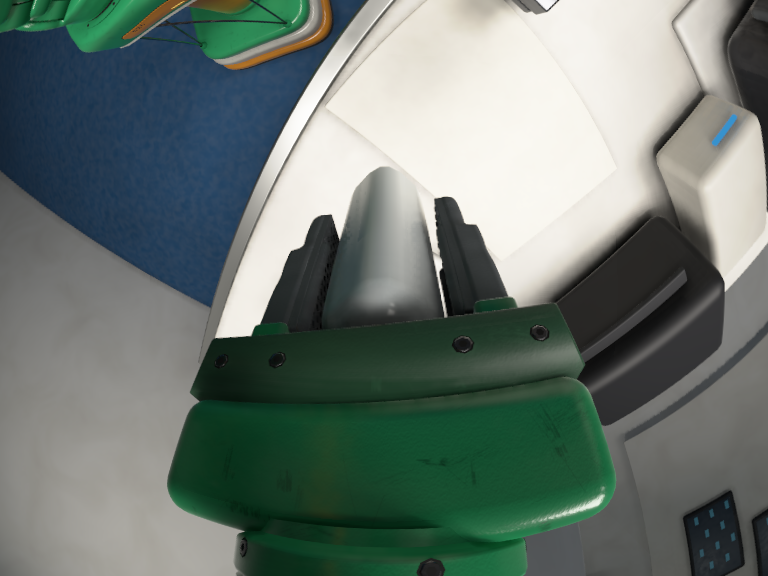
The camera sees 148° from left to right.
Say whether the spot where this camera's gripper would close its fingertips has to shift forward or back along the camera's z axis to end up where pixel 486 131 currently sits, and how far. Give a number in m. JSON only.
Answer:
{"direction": "forward", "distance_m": 0.180}

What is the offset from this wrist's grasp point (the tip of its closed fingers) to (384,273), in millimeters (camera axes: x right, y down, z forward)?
(-1, 26, -66)

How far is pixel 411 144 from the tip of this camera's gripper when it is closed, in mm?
252

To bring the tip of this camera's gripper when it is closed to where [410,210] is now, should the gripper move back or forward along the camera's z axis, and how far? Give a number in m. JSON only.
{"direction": "back", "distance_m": 0.023}

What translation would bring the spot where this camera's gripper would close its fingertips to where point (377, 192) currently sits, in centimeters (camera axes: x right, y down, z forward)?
(-0.4, -1.2, -2.2)

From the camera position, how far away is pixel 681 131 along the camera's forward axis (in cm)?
24.9

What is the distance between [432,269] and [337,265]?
0.113 ft

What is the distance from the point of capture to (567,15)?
0.21 m

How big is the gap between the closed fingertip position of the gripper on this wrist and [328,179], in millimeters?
279

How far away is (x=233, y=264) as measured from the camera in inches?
18.90

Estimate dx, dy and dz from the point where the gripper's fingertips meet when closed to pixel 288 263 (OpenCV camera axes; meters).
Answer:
(-0.040, 0.021, -0.035)

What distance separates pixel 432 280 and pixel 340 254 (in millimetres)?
37

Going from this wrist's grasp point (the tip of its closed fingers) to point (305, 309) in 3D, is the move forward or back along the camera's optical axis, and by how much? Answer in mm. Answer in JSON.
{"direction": "back", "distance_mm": 55}

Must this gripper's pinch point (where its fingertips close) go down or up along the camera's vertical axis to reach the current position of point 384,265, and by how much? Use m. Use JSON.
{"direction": "down", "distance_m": 0.024}

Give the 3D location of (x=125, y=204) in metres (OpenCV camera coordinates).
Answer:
(-1.552, -0.501, 1.260)

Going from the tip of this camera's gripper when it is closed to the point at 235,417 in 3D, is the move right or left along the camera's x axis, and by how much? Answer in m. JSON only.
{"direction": "left", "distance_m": 0.034}

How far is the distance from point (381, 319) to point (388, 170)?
10.0 cm

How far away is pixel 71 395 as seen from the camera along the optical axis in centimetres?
87.0

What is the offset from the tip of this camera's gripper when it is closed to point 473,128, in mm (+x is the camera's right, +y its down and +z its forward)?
(112, -172, 179)

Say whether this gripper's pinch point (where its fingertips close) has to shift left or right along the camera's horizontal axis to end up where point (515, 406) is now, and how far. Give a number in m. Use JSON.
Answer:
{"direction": "right", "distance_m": 0.023}
